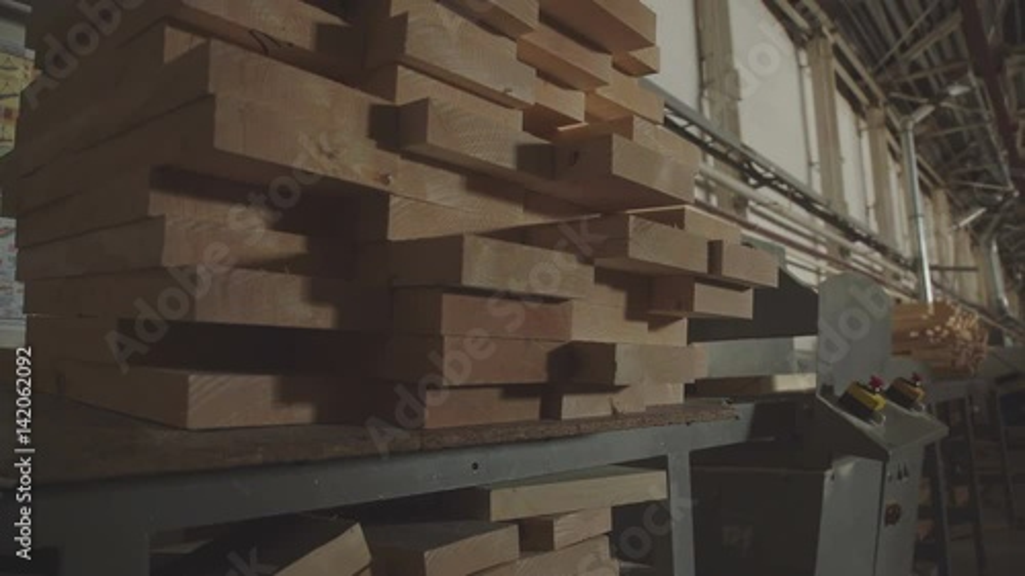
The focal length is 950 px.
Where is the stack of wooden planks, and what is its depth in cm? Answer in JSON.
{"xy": [456, 540], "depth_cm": 111.6}
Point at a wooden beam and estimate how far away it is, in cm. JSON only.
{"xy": [226, 152], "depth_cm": 92.0}
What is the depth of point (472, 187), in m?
1.15
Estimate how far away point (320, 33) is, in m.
1.06
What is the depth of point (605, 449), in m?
1.26
